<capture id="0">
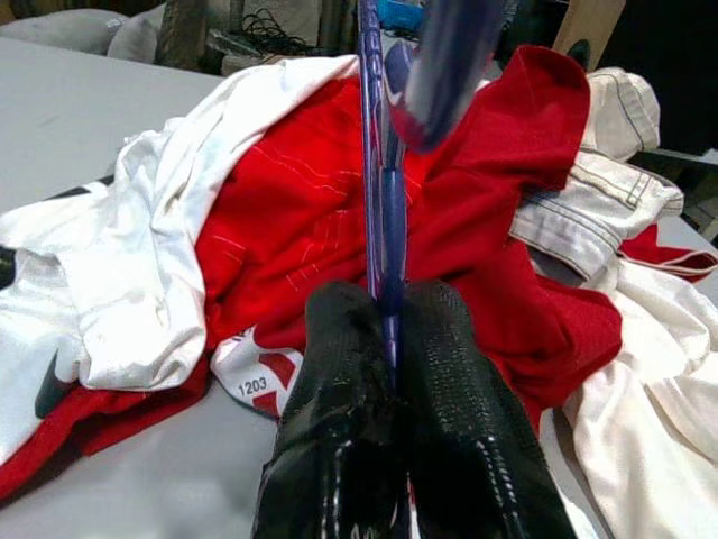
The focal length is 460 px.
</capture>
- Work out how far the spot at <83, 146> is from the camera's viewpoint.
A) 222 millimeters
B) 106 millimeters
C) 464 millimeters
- C) 464 millimeters
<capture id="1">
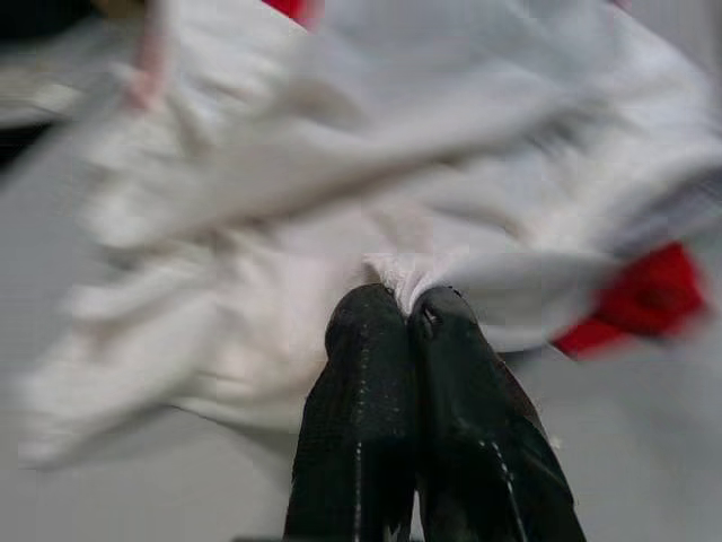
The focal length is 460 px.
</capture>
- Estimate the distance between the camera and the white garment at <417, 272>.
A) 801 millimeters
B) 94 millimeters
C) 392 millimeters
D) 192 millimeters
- B) 94 millimeters
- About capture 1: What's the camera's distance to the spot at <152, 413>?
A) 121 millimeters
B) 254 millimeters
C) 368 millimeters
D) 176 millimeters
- B) 254 millimeters
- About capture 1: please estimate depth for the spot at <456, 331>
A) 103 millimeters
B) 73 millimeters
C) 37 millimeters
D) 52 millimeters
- B) 73 millimeters
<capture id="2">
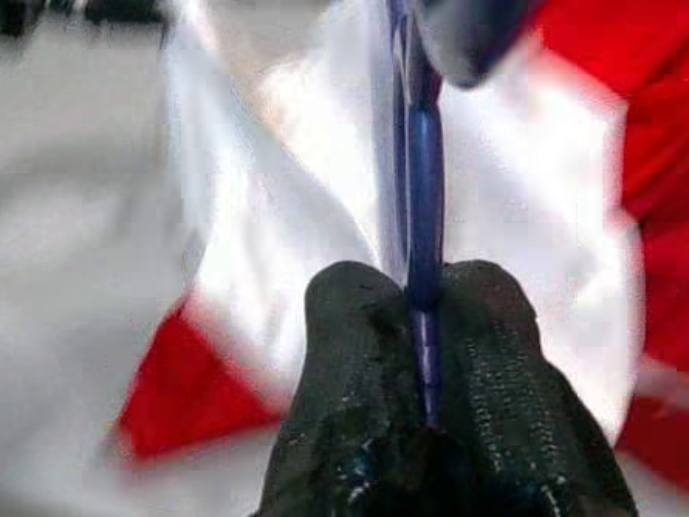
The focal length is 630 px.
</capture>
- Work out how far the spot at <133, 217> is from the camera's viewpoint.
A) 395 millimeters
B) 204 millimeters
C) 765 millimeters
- A) 395 millimeters
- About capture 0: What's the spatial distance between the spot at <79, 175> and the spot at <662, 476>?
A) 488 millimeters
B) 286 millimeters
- A) 488 millimeters
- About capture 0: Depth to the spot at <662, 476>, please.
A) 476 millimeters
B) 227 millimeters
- B) 227 millimeters
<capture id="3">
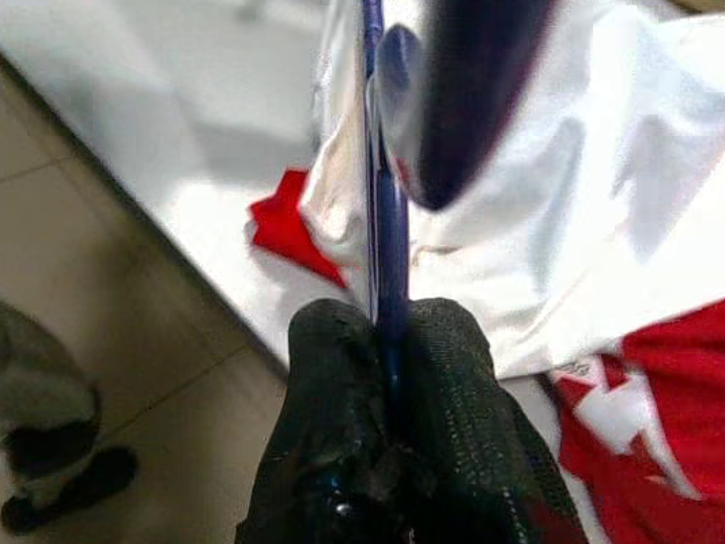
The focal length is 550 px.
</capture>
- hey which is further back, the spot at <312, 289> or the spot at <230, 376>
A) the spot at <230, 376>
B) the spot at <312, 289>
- A) the spot at <230, 376>
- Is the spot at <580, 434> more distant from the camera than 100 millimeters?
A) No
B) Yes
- B) Yes
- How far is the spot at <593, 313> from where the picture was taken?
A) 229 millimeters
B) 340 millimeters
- A) 229 millimeters
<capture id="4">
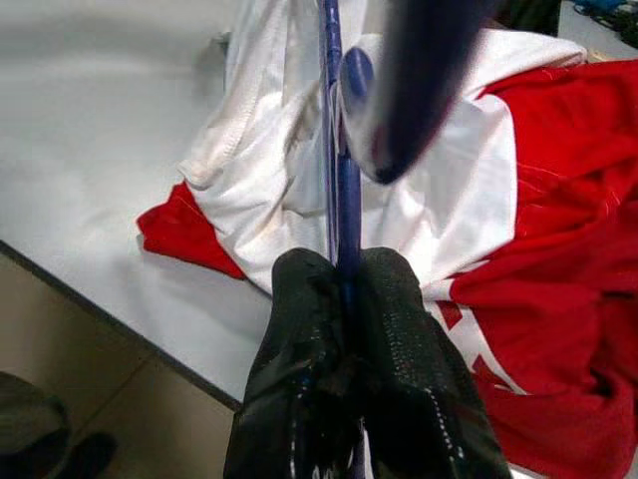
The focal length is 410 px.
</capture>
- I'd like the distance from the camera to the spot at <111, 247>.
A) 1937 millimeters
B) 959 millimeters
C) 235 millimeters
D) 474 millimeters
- C) 235 millimeters
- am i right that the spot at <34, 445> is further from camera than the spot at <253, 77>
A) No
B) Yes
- B) Yes
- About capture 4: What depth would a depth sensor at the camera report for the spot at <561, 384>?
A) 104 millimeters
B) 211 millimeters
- B) 211 millimeters
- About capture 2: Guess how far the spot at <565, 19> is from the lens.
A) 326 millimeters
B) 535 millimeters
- A) 326 millimeters
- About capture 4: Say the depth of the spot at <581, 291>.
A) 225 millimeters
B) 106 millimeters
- A) 225 millimeters
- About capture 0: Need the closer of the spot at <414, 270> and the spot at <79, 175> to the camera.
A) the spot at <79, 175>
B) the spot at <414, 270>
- B) the spot at <414, 270>
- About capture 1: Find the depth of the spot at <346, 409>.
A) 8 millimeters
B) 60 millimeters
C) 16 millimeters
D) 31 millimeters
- B) 60 millimeters
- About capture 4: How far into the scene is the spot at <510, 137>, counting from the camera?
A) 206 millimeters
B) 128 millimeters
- A) 206 millimeters
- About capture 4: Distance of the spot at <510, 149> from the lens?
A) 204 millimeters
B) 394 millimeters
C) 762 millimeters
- A) 204 millimeters
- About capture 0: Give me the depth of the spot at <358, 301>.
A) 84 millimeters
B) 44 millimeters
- A) 84 millimeters
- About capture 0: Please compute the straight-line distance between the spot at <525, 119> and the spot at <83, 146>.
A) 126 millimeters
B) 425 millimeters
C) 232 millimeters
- B) 425 millimeters
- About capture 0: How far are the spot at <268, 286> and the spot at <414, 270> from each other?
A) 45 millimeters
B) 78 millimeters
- B) 78 millimeters
